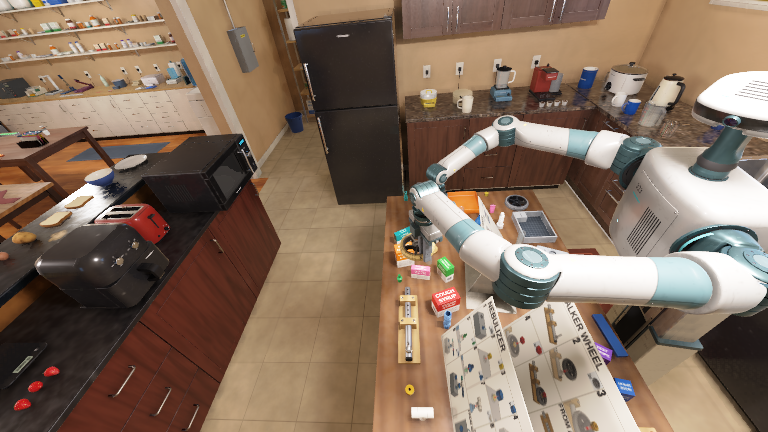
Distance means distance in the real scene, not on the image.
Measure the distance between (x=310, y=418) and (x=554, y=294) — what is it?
5.660 feet

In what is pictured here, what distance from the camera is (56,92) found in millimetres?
5022

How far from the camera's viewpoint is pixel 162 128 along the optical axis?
5.084 meters

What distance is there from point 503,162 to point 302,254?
2138 millimetres

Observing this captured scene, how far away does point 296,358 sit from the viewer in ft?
6.362

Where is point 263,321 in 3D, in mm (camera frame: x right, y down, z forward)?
(-924, 809, 2175)

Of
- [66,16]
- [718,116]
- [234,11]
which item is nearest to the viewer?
[718,116]

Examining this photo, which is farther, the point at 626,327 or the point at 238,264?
the point at 238,264

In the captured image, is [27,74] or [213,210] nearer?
[213,210]

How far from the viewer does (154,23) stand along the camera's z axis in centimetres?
452.4

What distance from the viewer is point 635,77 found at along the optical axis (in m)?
2.361

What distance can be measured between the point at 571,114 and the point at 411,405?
2.631 meters

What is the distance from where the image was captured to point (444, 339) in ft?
3.477

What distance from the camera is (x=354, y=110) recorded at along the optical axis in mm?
2412

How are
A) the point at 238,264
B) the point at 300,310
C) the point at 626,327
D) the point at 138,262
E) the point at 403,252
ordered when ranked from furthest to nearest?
the point at 300,310 → the point at 238,264 → the point at 138,262 → the point at 626,327 → the point at 403,252

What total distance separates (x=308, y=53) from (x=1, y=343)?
225.6cm

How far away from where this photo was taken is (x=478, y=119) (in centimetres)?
252.2

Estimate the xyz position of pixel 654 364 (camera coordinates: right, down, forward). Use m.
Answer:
(0.975, 0.535, 1.023)

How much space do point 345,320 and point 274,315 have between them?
0.571m

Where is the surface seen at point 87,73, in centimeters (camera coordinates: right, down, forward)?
(-529.9, -254.7, 507.2)

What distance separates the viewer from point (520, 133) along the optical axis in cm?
109.0

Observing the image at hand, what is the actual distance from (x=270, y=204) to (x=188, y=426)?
2.235 metres

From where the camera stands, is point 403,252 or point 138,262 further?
point 138,262
